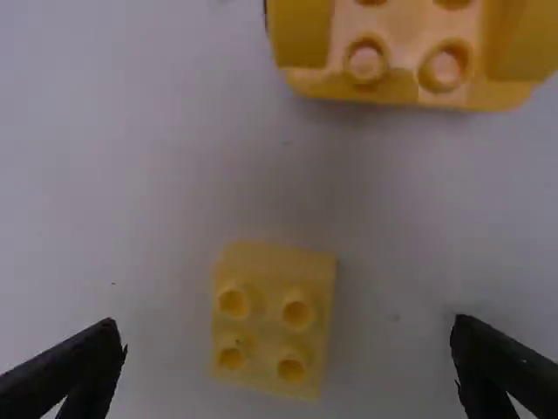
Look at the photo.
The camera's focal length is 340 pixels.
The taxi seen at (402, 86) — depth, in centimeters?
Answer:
7.1
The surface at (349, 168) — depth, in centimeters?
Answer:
9.6
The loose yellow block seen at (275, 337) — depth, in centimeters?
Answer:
8.9
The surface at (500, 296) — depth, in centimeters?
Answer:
9.8
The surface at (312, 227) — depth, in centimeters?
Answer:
10.2
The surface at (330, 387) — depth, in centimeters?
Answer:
11.5
